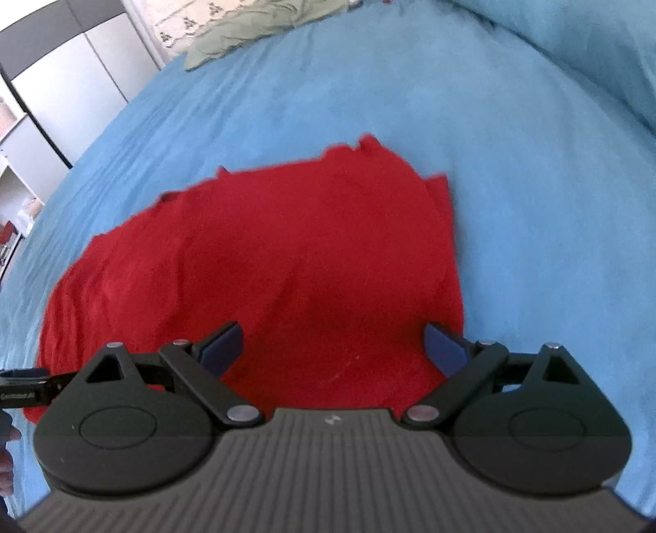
<question>Depth check: is the spot at column 252, row 174 in front of the grey-green garment located at column 245, row 29 from the camera's point of view?</question>
<answer>yes</answer>
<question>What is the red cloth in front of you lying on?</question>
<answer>The red cloth is lying on a blue bed cover.</answer>
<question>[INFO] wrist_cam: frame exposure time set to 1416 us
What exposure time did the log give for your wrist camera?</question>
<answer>1416 us</answer>
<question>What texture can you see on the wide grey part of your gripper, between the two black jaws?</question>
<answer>It has fine parallel ridges running along it.</answer>
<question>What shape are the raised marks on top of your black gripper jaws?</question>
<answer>Round, like circles</answer>
<question>How far away does the spot at column 94, row 190 sit from the point where this was shot? Reply in plain English.</question>
<answer>The spot at column 94, row 190 sits about 0.411 m away.</answer>
